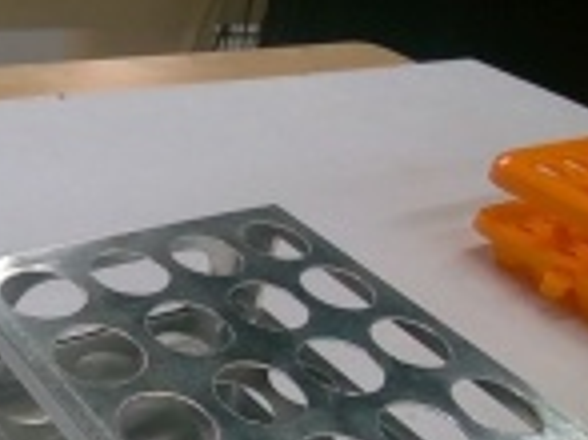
How far does the point at x=18, y=222 lie from the point of view of this shot? No need to be exact. Answer in a sentence.
Relative to the camera, the point at x=18, y=222 sits at a depth of 353 mm.
Depth check: which is nearer the camera, the point at x=454, y=258 or the point at x=22, y=210? Answer in a sentence.
When the point at x=454, y=258 and the point at x=22, y=210 are compared by distance to the camera, the closer is the point at x=22, y=210.
Checking: how far is the point at x=134, y=294 from my camera right now? No need to be exact. Answer in a sentence.
Judging by eye, the point at x=134, y=294 is 194 mm from the camera.
What's the distance from my viewpoint to the point at x=366, y=242? No need to be exact. Answer in a sentence.
The point at x=366, y=242 appears at a camera distance of 423 mm.
quick check: the point at x=14, y=86 or the point at x=230, y=314 closer to cam? Answer in a sentence.
Of the point at x=14, y=86 and the point at x=230, y=314, the lower depth value goes to the point at x=230, y=314.
